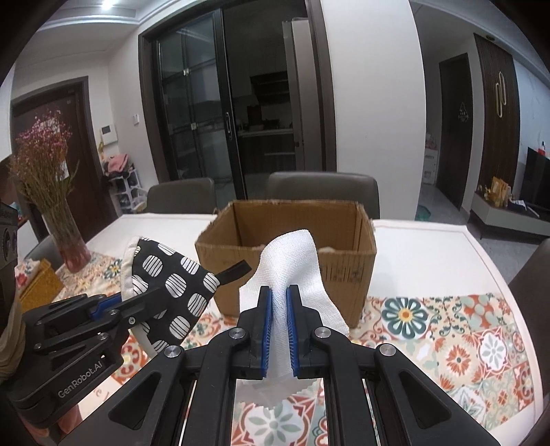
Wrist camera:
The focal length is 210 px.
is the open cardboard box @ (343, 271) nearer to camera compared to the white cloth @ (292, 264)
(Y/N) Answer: N
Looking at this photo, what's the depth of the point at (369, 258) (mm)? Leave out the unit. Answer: 220
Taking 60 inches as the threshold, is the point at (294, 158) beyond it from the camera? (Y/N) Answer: Y
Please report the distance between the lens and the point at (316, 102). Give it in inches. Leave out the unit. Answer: 48
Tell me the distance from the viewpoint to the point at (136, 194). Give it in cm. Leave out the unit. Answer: 172
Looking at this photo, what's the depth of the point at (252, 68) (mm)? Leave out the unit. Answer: 2576
